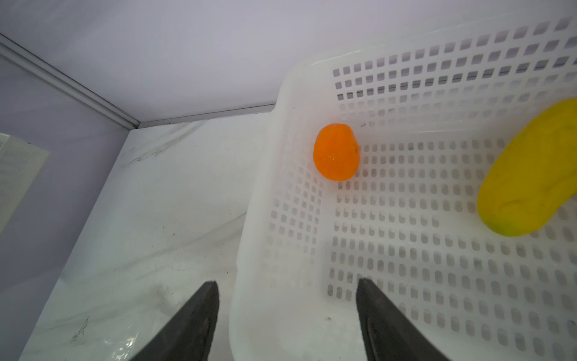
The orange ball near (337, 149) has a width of 5.0 centimeters.
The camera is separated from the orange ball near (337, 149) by 21.1 centimeters.
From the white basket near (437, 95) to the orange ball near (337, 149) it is 10.9 centimeters.
